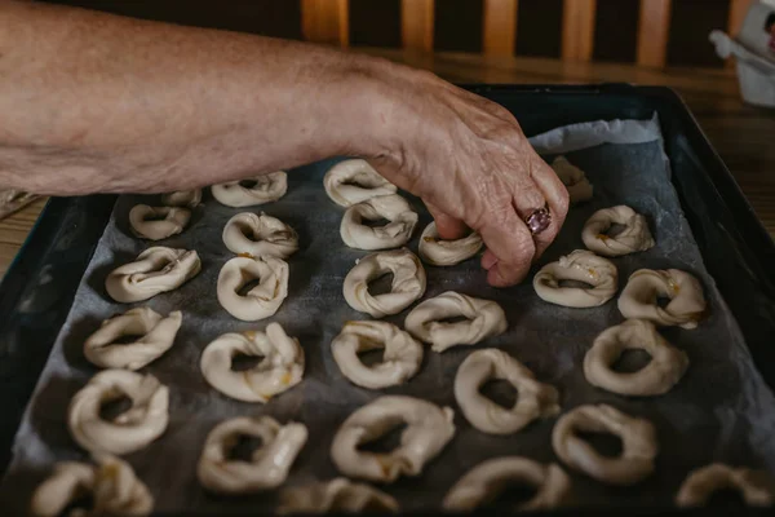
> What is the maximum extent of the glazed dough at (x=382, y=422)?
64mm
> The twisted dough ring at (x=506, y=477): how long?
59mm
